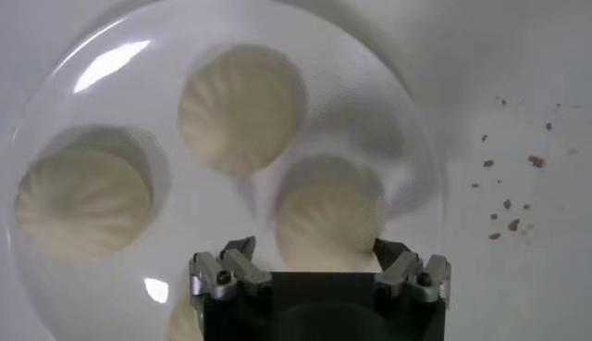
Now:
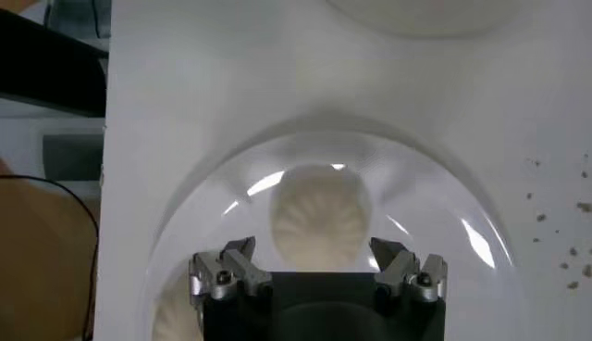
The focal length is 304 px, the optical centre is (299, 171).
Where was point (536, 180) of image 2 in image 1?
[497, 123]
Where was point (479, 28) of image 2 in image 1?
out of view
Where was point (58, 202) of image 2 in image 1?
out of view
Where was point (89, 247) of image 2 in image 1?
hidden
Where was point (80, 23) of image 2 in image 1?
out of view
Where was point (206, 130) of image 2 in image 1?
out of view
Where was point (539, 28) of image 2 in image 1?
out of view
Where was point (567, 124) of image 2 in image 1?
[551, 65]
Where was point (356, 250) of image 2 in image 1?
[281, 162]
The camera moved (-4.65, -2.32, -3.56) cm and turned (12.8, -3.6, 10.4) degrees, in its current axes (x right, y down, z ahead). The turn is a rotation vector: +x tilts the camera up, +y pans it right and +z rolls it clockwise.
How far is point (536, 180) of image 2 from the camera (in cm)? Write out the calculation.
Match in image 1: (497, 123)
Lens distortion: small
With the camera's turn undone = (497, 123) rotated by (-12.8, 3.6, -10.4) degrees = (514, 153)
Disparity in y = 153 - 180 = -27 px
Pixels from centre = 153 - 171 = -18 px
Depth = (focal length · move down - pixels from centre · move ahead) / disparity = (304 · (-2.32) - (-18) · (-3.56)) / (-27) = (-705.28 - 64.08) / (-27) = -769.36 / (-27) = 28.5 cm
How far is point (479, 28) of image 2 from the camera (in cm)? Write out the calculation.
Match in image 1: out of view, so can't triangulate
Depth by eye ≈ 28.5 cm
